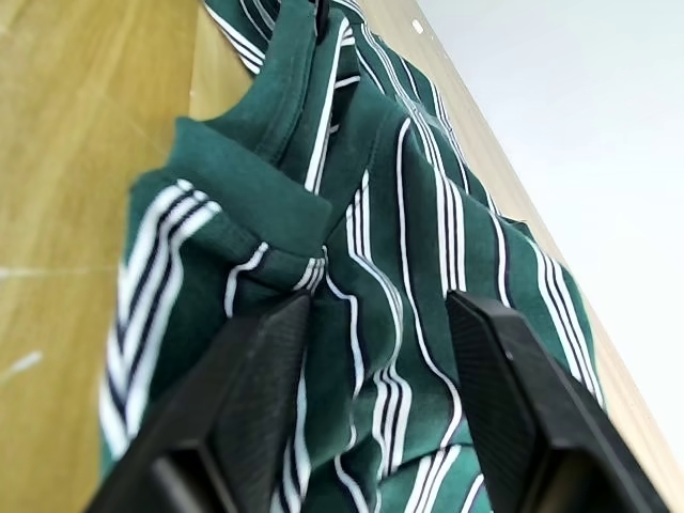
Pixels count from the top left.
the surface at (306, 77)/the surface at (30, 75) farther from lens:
surface at (306, 77)
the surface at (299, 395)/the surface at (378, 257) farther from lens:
surface at (378, 257)
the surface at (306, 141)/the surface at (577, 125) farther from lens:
surface at (577, 125)
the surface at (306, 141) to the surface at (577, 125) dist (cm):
64.7
